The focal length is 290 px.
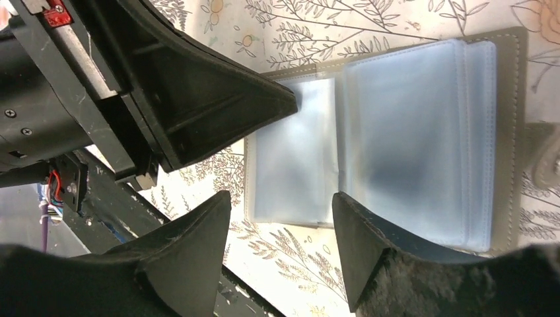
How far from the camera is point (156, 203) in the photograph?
0.942 ft

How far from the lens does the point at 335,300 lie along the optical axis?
0.189m

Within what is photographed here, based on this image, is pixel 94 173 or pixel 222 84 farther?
pixel 94 173

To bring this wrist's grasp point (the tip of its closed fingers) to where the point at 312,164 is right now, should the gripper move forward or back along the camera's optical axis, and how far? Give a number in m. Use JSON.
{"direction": "forward", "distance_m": 0.038}

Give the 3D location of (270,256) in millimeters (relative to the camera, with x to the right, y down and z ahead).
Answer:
(-9, 71, 215)

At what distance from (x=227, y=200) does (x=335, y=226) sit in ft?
0.178

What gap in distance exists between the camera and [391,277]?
6.9cm

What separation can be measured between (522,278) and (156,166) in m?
0.147

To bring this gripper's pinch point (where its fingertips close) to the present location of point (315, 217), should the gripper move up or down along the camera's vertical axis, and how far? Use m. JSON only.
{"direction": "down", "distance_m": 0.019}

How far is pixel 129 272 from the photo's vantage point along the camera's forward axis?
0.052 metres

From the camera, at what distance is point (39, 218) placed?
0.463 meters

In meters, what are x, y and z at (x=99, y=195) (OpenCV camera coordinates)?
(-0.226, 0.042, 0.349)

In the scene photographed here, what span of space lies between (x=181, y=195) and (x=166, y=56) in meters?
0.157

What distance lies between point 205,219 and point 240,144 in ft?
0.401

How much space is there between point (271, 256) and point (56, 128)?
15.4 cm

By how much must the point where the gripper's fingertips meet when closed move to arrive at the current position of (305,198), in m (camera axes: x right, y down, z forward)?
(0.016, 0.006, 0.044)

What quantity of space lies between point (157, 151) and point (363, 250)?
11.0cm

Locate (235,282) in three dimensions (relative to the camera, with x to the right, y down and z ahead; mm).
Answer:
(-40, 101, 238)

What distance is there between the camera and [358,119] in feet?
0.551

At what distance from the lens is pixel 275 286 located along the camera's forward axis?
0.707 ft

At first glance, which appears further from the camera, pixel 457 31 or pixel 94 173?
pixel 94 173

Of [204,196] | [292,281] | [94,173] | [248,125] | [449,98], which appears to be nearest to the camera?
[449,98]

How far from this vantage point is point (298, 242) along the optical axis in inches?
7.87

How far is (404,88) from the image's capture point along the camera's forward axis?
153 millimetres

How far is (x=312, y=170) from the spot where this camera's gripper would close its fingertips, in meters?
0.045

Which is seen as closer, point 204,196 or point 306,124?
point 306,124

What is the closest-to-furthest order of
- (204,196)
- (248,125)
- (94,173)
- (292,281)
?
(248,125), (292,281), (204,196), (94,173)
